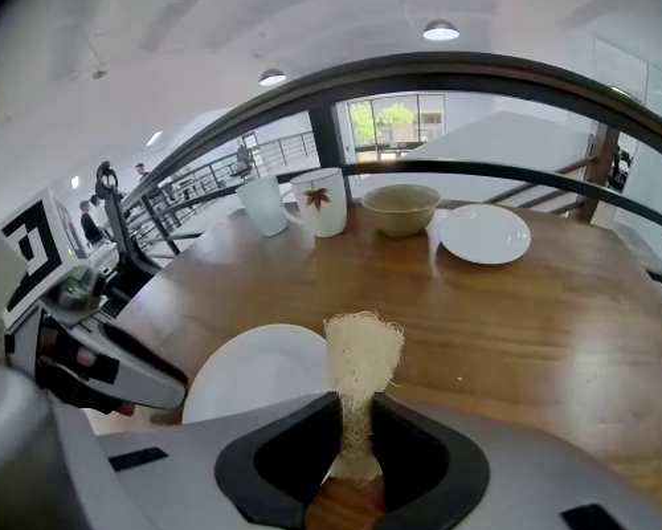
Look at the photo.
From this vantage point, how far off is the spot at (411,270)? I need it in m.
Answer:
0.219 metres
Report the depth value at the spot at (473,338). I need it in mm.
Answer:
134 millimetres
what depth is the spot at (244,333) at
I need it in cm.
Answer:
19.1 centimetres
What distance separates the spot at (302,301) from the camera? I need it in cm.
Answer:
22.3 centimetres
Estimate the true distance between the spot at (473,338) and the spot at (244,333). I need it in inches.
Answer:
8.5 inches
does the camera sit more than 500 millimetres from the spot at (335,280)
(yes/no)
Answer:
no
